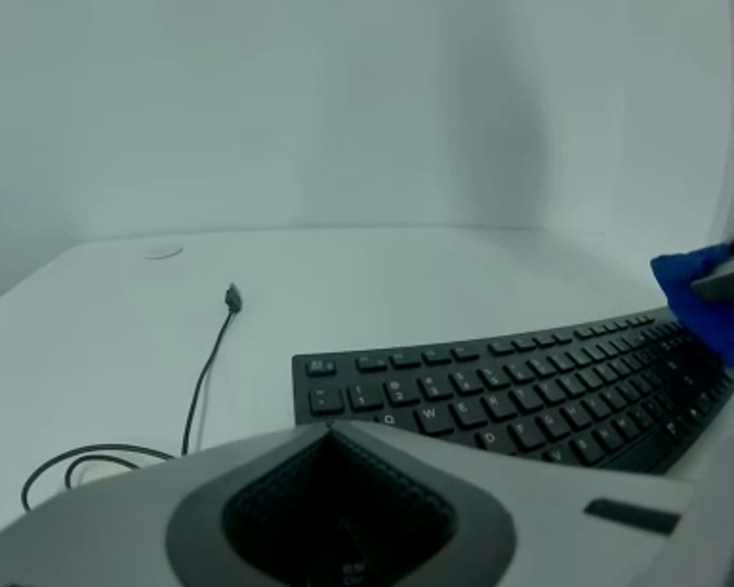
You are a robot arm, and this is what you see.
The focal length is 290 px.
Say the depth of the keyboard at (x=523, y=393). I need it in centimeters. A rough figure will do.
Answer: 14 centimeters
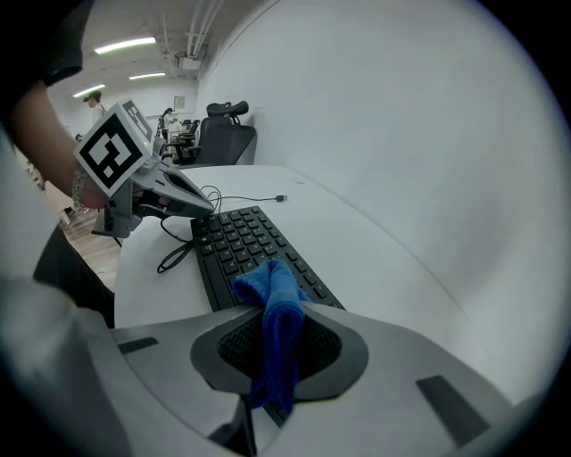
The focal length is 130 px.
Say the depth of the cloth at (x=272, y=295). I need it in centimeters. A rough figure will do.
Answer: 9 centimeters
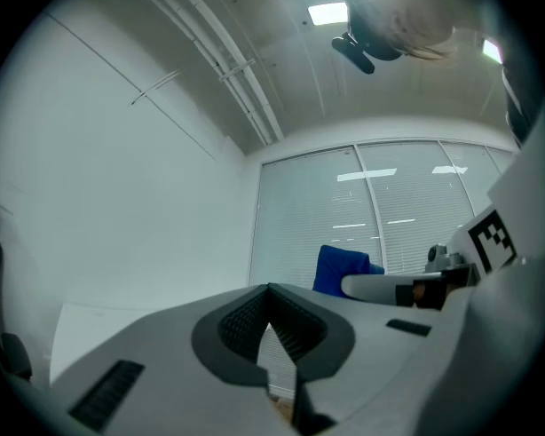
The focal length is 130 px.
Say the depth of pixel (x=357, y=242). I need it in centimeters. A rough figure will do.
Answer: 89 centimeters
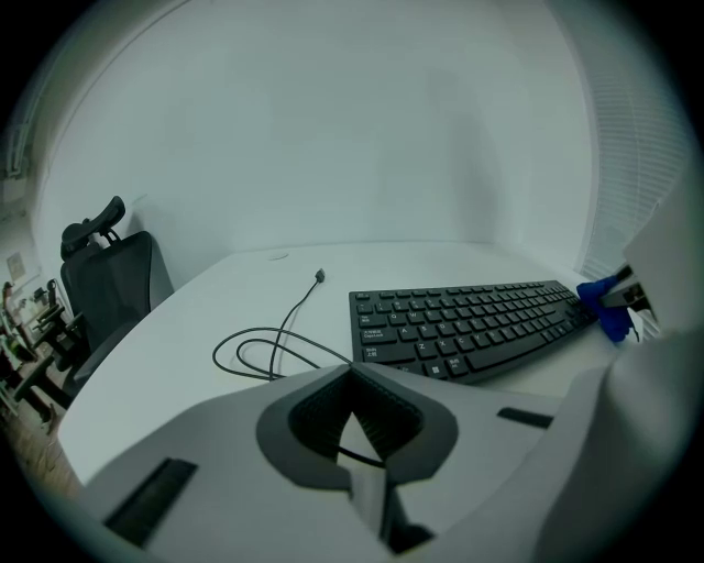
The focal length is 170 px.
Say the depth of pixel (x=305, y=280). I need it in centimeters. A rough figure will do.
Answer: 28 centimeters
